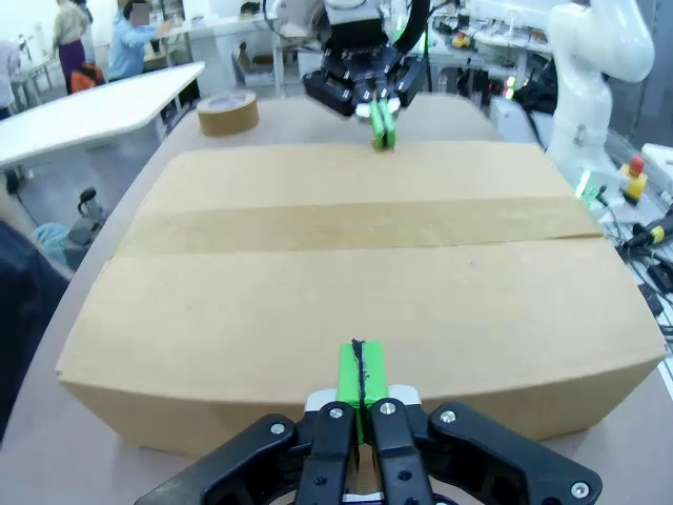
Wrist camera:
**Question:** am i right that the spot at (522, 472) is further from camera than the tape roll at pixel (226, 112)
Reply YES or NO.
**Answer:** NO

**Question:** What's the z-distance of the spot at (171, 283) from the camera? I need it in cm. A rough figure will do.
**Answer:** 21 centimetres

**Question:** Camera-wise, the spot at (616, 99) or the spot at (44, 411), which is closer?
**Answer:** the spot at (44, 411)

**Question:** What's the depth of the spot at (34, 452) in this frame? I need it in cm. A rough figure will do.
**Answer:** 21 centimetres

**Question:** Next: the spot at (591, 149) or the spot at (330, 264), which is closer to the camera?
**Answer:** the spot at (330, 264)

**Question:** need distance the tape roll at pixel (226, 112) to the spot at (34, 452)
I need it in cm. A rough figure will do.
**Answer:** 56 centimetres

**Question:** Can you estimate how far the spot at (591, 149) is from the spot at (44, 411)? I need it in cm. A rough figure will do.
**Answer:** 87 centimetres

